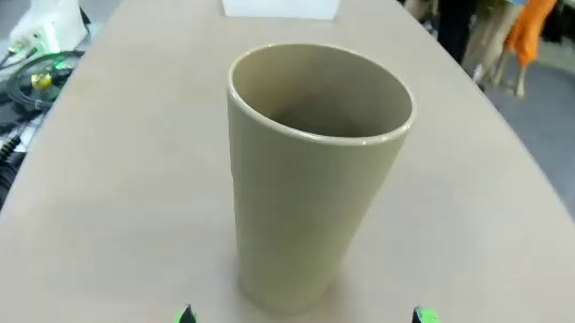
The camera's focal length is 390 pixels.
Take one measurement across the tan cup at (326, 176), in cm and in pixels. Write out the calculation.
Actual span ~ 7.4 cm
Endpoints: (233, 181), (386, 173)
Apparent span = sqrt((386 - 233)**2 + (181 - 173)**2) = 153 px
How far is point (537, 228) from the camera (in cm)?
35.7
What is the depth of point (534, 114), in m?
2.402
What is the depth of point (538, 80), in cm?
288.3
